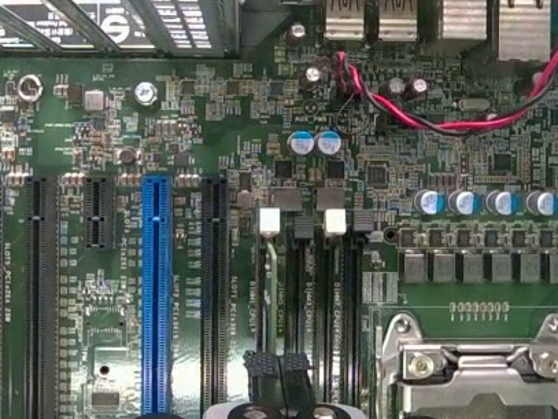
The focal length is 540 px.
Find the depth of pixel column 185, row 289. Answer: 0.195 metres
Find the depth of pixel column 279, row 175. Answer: 0.194 metres
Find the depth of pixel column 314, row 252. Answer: 0.195 metres
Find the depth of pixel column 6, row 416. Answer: 0.194 metres
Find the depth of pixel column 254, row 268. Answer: 0.196 metres
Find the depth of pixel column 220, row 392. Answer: 0.196 metres
